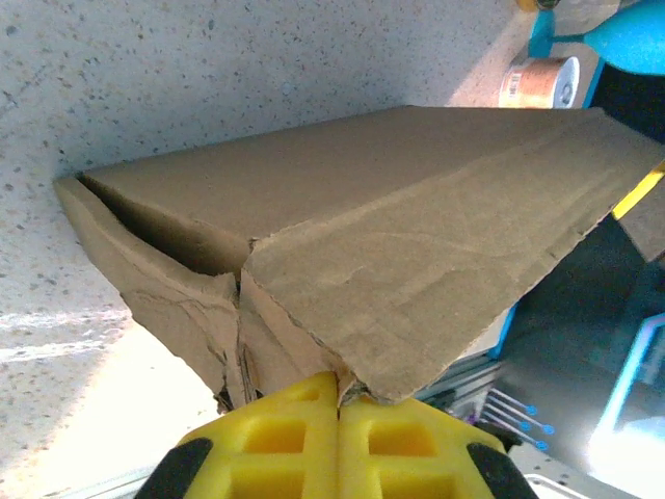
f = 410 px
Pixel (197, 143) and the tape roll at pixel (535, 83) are forty centimetres apart.
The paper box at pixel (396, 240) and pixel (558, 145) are fourteen centimetres apart.
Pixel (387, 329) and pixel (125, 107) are nineteen centimetres apart.
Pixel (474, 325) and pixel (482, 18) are forty-three centimetres apart.
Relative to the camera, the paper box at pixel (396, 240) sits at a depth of twelve centimetres.
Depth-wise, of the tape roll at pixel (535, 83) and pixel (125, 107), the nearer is pixel (125, 107).
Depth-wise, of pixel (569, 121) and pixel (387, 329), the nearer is pixel (387, 329).
